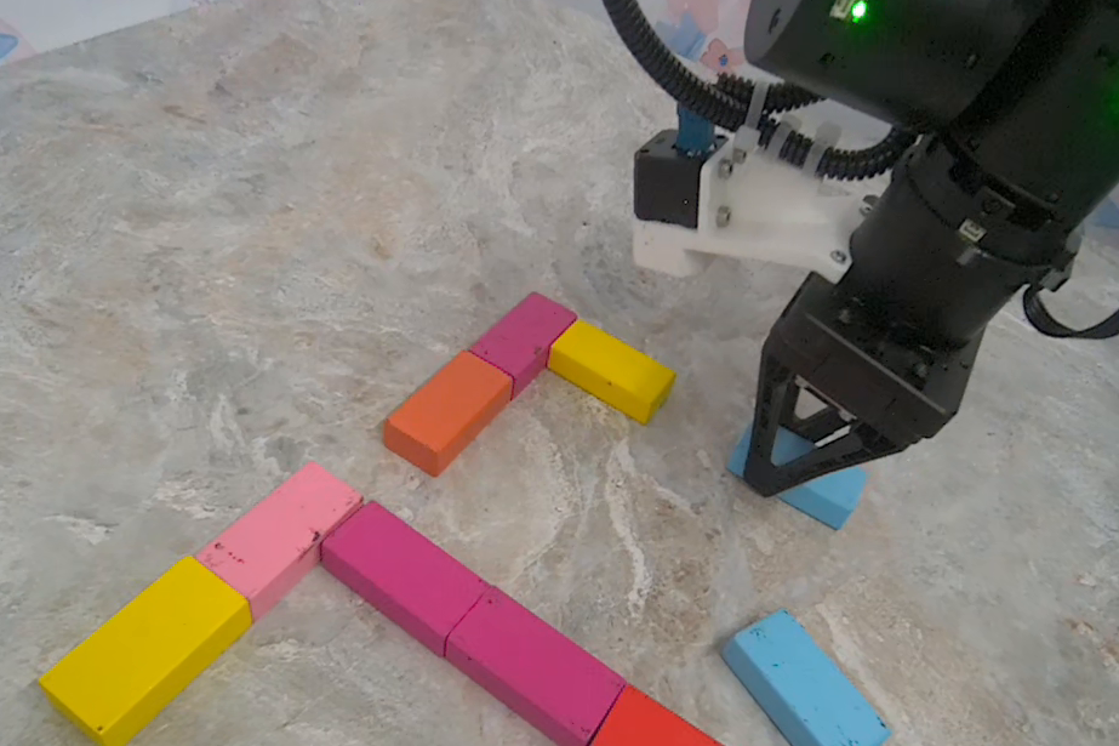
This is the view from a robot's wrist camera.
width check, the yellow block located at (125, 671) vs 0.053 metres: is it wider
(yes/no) no
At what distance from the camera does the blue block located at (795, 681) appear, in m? 0.300
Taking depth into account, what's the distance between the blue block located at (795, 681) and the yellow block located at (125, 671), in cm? 23.1
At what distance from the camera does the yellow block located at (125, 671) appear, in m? 0.264
